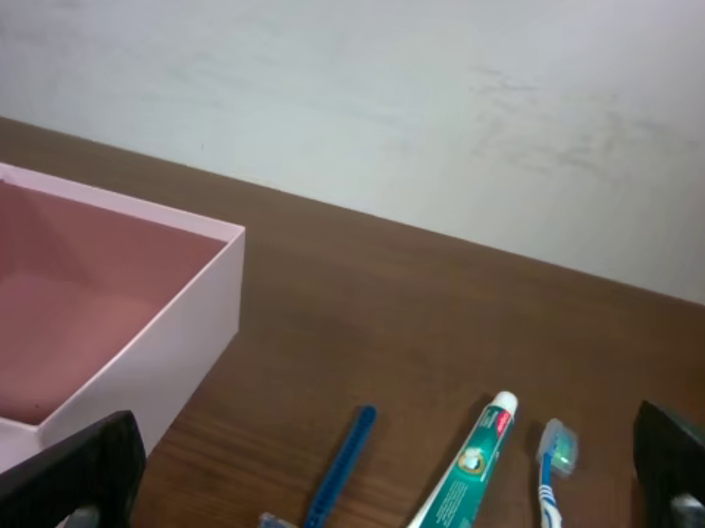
How far from the camera would you say the spot at (216, 298) is? No need to be exact. Tell me briefly. -> Maybe 32 centimetres.
Tell me how far it is between the spot at (522, 62) and the spot at (68, 112). No need to be exact. Tell me briefly. -> 61 centimetres or so.
Which one is farther, camera-wise: the spot at (226, 352) or the spot at (547, 248)? Answer in a sentence. -> The spot at (547, 248) is further.
